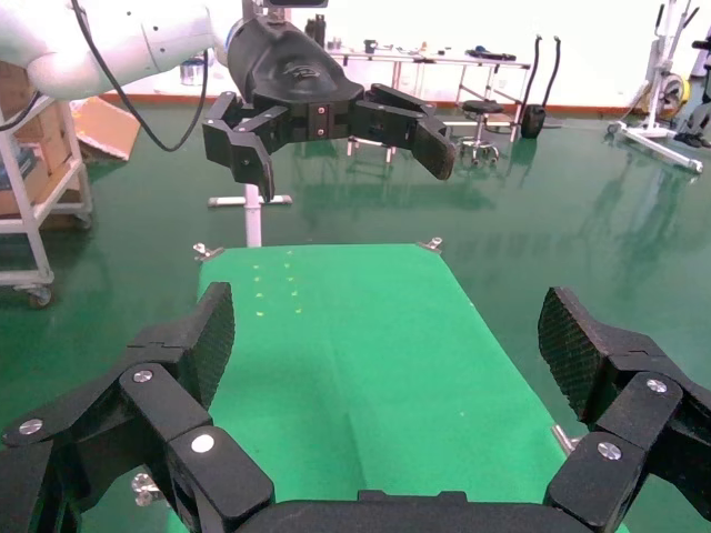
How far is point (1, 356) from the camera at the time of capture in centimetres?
230.8

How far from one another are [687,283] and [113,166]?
15.095 feet

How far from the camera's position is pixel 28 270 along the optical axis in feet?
8.990

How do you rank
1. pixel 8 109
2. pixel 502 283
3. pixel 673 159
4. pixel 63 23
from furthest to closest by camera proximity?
1. pixel 673 159
2. pixel 502 283
3. pixel 8 109
4. pixel 63 23

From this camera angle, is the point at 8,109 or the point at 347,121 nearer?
the point at 347,121

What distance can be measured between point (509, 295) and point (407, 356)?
1.983m

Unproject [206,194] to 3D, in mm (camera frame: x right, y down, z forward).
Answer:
(-1201, -576, 3910)

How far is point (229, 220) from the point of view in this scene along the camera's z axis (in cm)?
354.6

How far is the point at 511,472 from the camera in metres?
0.791

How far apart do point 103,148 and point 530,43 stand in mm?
4433

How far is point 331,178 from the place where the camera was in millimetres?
4325

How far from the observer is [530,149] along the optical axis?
4.986 m

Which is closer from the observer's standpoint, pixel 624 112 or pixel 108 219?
pixel 108 219

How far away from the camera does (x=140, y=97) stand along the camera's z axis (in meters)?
4.848

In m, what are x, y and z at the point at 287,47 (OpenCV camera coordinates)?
(-0.052, -0.167, 0.370)

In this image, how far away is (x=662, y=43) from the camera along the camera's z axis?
15.200 ft

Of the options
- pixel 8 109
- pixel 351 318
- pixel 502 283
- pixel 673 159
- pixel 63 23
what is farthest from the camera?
pixel 673 159

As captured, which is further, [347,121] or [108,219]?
[108,219]

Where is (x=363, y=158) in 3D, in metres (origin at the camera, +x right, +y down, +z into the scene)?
(0.081, -1.056, 4.743)

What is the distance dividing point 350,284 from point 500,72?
465.4 centimetres

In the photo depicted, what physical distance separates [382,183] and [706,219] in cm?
255.5

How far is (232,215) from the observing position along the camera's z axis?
3593 millimetres

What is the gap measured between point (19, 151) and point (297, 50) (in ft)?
8.809
